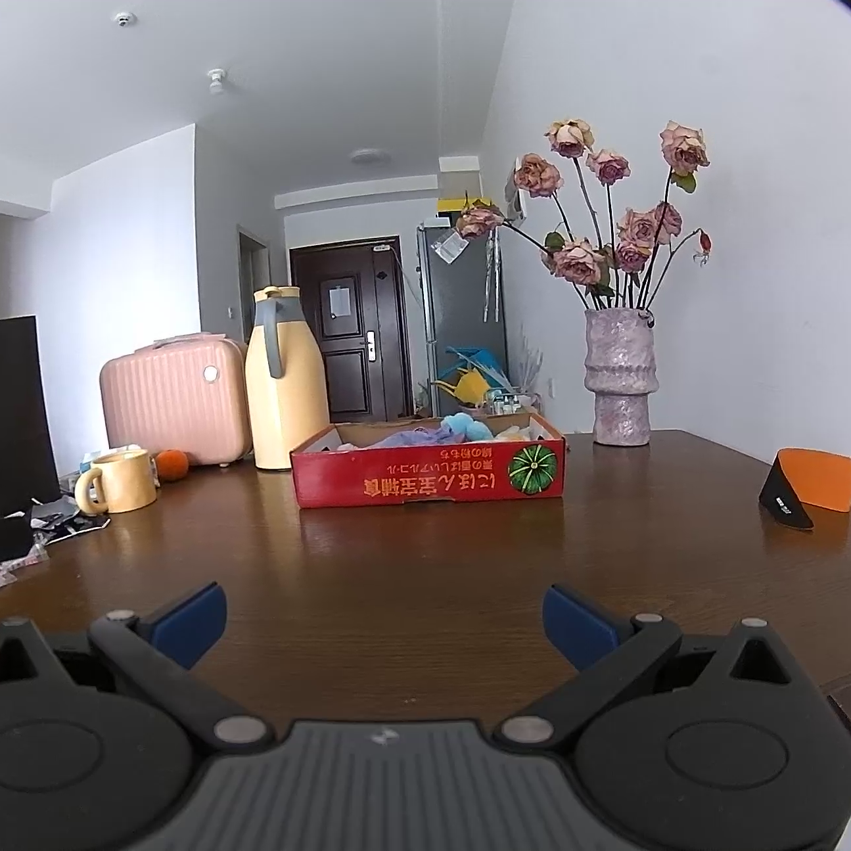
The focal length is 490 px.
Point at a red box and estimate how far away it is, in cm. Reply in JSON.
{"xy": [474, 469], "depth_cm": 55.5}
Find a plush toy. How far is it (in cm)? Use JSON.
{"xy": [171, 463], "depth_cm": 80.3}
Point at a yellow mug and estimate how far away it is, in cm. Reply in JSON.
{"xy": [120, 478], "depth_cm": 63.6}
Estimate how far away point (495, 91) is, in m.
2.247
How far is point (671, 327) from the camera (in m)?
0.910
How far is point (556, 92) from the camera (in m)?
1.299
